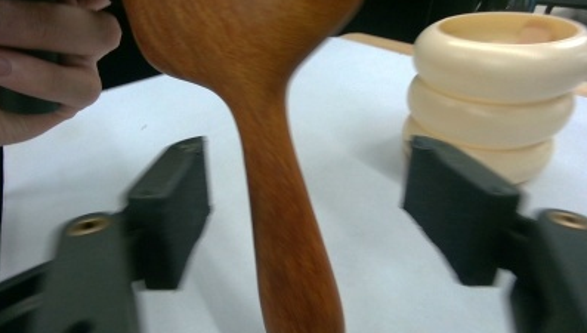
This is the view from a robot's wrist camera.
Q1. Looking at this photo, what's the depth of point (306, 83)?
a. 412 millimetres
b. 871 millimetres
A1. a

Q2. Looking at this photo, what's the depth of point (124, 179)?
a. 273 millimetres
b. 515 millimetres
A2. a

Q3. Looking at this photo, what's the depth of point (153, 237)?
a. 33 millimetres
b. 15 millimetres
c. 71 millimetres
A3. c

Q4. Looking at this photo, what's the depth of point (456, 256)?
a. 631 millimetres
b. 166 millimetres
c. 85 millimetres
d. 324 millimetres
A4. c

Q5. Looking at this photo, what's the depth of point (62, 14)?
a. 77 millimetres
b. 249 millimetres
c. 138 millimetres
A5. c

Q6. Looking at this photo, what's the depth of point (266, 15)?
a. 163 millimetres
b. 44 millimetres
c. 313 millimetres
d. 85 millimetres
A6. d

